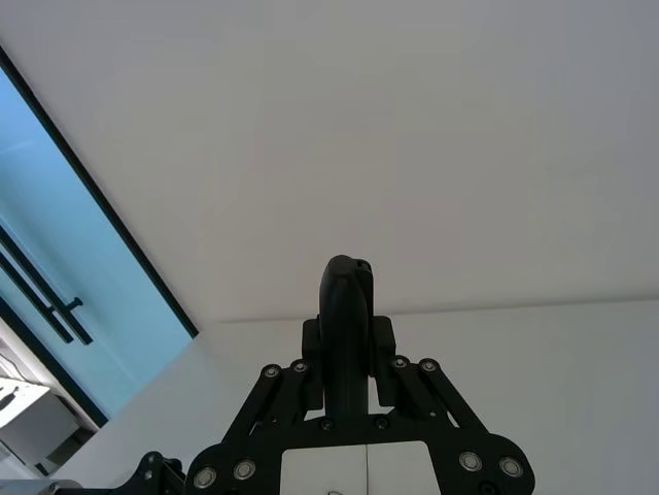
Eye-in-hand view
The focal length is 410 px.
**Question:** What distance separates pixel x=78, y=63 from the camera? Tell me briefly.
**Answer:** I'd estimate 641 mm.

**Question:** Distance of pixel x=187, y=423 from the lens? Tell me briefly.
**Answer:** It's about 586 mm away.

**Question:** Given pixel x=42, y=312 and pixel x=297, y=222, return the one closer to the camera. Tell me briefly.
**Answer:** It's pixel x=297, y=222.

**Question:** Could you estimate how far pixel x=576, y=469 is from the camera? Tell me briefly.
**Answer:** It's roughly 340 mm from the lens.

